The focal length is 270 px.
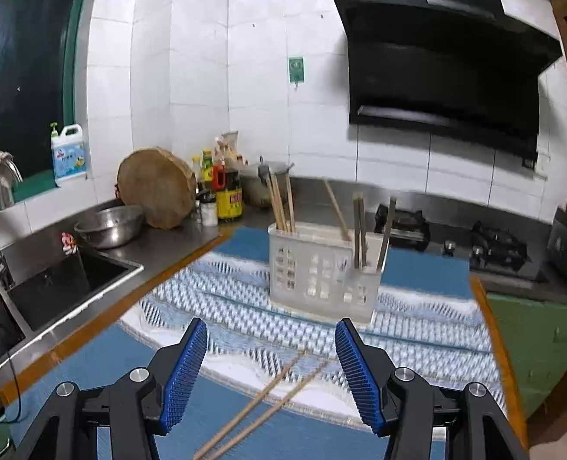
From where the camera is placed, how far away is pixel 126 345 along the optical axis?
36.1 centimetres

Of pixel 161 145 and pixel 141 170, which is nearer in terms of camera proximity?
pixel 141 170

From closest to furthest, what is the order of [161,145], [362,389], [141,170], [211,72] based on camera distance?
[362,389] < [141,170] < [161,145] < [211,72]

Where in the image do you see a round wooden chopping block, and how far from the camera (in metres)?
(157, 187), 0.876 metres

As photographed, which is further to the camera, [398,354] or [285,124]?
[285,124]

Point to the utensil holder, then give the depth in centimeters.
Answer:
(324,271), 41.3 centimeters

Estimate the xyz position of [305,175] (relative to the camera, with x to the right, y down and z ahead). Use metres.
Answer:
(0.105, -0.264, 1.265)

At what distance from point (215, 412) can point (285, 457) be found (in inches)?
4.19

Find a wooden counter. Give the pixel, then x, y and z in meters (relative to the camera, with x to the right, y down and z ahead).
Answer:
(83, 333), at (-0.385, 0.191, 0.379)

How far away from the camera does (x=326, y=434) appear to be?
24.0 centimetres

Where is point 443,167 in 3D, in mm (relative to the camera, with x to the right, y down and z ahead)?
(706, -290, 1012)

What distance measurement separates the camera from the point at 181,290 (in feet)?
1.69

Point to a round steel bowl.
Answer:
(109, 226)

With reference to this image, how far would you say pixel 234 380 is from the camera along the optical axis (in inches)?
12.53

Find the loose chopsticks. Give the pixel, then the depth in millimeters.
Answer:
(249, 409), 271 millimeters

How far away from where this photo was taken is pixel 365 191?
3.832 ft

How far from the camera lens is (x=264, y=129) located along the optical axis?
126.0cm

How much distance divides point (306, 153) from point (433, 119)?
608 millimetres

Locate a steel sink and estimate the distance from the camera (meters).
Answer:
[66, 282], 0.558 meters

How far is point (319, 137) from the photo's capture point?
1.18 m

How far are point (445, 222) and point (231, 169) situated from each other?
950mm

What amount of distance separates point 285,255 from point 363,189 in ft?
2.77

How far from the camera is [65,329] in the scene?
38.0 cm
